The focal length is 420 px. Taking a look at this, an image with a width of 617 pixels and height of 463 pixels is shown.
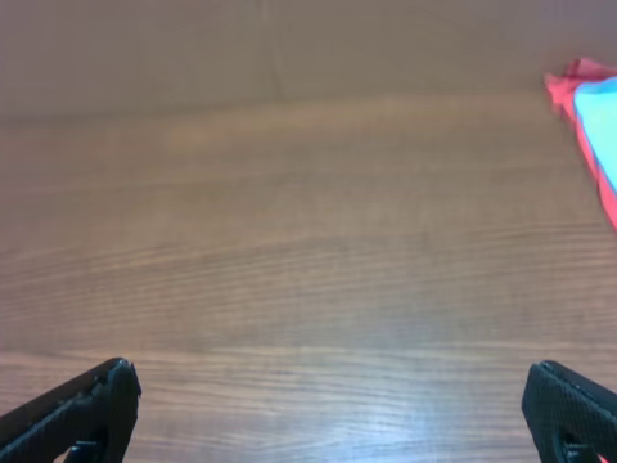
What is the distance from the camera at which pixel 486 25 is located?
1.620ft

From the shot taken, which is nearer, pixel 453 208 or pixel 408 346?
pixel 408 346

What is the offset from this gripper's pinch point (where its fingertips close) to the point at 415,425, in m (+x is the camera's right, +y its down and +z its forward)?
(0.072, 0.104, 0.199)

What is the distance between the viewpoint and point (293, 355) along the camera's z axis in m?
0.34

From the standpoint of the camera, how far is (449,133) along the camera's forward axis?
19.77 inches

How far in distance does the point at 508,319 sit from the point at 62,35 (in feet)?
2.03

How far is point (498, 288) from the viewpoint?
0.35 metres

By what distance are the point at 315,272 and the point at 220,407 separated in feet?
0.46

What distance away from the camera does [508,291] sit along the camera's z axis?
0.35m

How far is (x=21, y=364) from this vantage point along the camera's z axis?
376 millimetres

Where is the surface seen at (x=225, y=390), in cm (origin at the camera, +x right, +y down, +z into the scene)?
(-6.5, 12.6, 33.3)

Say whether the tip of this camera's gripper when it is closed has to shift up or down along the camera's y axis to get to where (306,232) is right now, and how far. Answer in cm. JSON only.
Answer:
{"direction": "up", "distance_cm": 3.4}

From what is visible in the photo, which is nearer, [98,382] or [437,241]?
[98,382]

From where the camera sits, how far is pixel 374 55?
1.759ft

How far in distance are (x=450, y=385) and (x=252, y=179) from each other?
311mm

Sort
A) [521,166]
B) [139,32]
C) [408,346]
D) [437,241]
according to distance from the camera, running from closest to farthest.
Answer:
[408,346], [437,241], [521,166], [139,32]

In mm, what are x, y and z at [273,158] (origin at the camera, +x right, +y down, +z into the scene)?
(-43, -90, 518)

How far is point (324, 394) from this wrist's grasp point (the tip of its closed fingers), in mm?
242

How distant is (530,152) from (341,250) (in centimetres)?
25.2

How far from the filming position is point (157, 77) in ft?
1.92

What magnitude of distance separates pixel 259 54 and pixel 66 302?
0.37m

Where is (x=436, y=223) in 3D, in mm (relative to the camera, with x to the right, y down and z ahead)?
(129, -8, 413)

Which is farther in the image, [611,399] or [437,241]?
[437,241]

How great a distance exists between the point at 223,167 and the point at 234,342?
9.43 inches

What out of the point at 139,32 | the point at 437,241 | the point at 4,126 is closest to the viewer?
the point at 437,241

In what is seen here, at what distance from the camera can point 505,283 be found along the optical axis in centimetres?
35.6

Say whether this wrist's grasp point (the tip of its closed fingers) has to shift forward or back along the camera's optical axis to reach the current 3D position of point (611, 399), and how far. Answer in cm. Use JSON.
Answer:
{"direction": "back", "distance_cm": 2.6}
